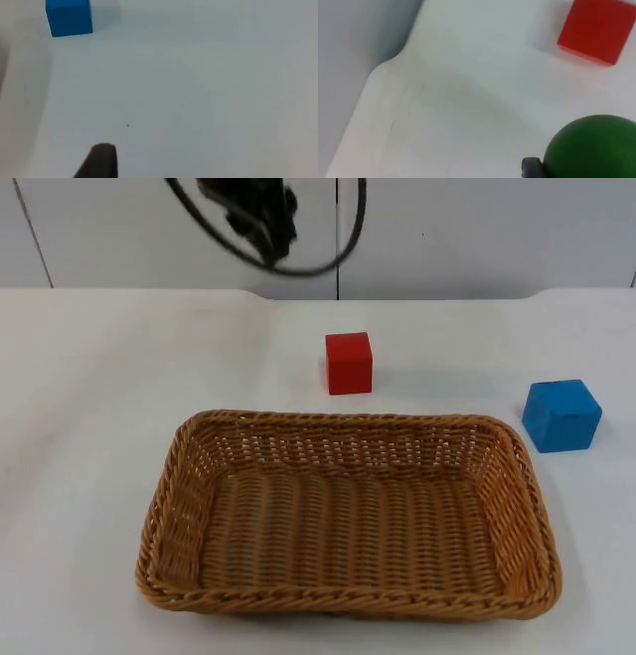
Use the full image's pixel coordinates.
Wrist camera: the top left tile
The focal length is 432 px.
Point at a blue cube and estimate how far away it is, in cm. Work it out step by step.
Position in the image: (67, 6)
Edge pixels: (45, 9), (90, 4)
Span in the image = √((90 - 45)² + (9 - 4)²) = 45 px
Actual span ≈ 5.1 cm
Depth = focal length · actual span / span in the image = 432 · 5.1 / 45 = 49.0 cm
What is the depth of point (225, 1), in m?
0.56
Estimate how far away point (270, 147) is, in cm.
42.3
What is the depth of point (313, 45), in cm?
50.6
